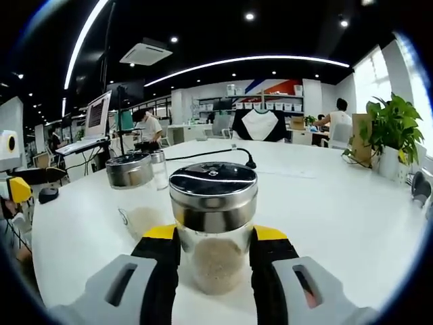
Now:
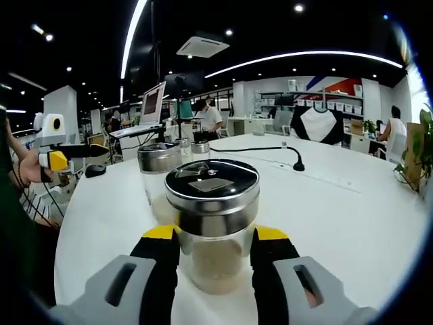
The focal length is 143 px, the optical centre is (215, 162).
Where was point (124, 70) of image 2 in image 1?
[68, 80]
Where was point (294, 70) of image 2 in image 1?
[234, 75]
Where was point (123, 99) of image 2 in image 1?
[65, 112]
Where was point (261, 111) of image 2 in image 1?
[199, 117]
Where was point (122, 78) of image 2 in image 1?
[65, 89]
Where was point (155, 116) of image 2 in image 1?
[100, 129]
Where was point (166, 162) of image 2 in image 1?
[140, 175]
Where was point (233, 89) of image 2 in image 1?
[171, 97]
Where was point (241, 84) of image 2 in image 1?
[179, 91]
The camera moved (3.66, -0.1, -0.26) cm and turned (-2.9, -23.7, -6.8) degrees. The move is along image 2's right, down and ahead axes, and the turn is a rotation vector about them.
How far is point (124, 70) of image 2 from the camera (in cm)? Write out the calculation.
Same point in image 1: (68, 80)
Lens distortion: too large to triangulate
Estimated depth ≈ 276.0 cm
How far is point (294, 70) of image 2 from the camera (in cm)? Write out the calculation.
Same point in image 1: (234, 75)
Lens distortion: too large to triangulate
Estimated depth ≈ 358.6 cm
